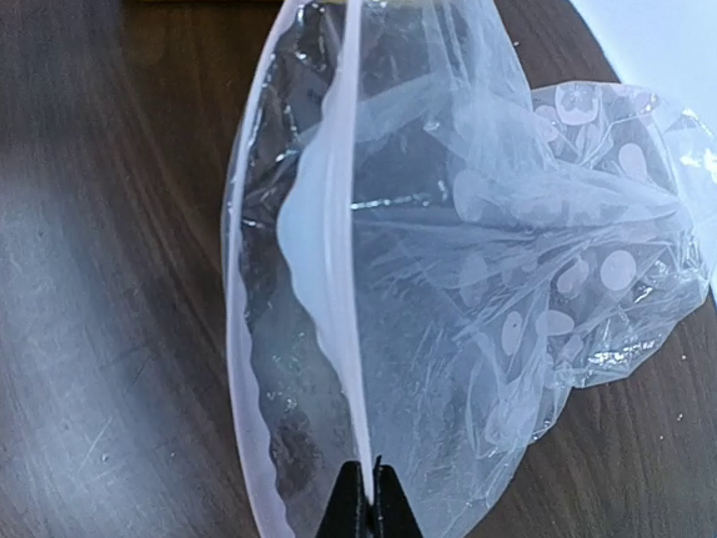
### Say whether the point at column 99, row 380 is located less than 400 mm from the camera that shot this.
Yes

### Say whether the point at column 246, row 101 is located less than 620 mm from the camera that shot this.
Yes

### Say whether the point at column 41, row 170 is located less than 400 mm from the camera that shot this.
Yes

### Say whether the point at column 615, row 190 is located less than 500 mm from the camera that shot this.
Yes

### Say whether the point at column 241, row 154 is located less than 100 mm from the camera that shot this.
No

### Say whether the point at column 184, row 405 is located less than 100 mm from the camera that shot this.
No

